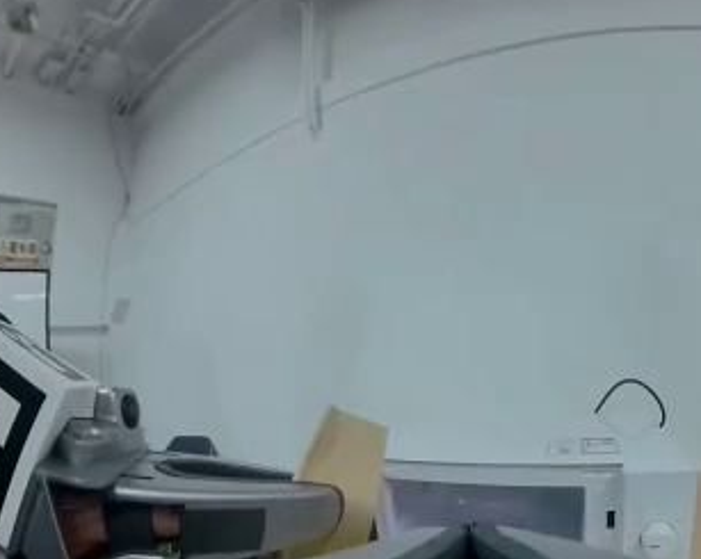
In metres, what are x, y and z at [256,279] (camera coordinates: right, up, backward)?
(-0.365, 0.004, -1.424)

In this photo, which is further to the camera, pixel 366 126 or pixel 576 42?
pixel 366 126

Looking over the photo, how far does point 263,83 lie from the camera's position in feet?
5.240

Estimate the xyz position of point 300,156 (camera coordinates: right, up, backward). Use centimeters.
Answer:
(-20.2, 46.6, -137.6)

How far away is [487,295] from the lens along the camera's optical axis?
0.900 meters

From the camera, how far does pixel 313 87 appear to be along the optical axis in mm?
1379

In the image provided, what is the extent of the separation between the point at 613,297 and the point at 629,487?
0.645 m

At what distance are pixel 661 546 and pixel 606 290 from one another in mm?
686

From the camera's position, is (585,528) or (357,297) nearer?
(585,528)

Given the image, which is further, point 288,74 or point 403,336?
point 288,74

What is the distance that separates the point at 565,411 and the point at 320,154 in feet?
3.915

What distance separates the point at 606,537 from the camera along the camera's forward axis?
0.243 m

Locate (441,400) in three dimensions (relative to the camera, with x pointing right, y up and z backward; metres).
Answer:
(0.252, -0.350, -0.937)

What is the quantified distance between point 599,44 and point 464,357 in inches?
41.71

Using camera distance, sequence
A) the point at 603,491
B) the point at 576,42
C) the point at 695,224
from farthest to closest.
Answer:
the point at 576,42
the point at 695,224
the point at 603,491

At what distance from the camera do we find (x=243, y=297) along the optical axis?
1462 millimetres

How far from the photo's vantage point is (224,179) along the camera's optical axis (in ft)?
5.361

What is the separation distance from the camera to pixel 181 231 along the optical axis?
179.7 centimetres

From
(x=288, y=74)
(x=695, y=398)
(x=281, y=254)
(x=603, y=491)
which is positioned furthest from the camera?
(x=288, y=74)

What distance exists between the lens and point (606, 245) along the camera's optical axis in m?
0.732

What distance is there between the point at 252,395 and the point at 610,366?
1295 mm

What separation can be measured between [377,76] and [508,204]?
0.710 meters

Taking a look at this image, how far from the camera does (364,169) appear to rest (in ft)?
3.917
